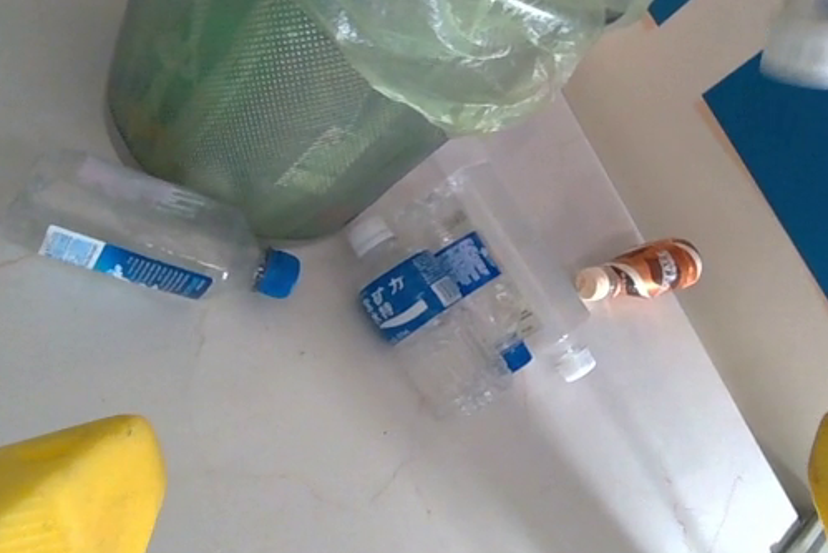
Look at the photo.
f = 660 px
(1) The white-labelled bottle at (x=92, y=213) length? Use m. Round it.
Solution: 0.16 meters
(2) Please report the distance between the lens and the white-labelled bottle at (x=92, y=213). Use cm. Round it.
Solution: 36 centimeters
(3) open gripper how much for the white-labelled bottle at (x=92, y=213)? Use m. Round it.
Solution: 0.06 meters
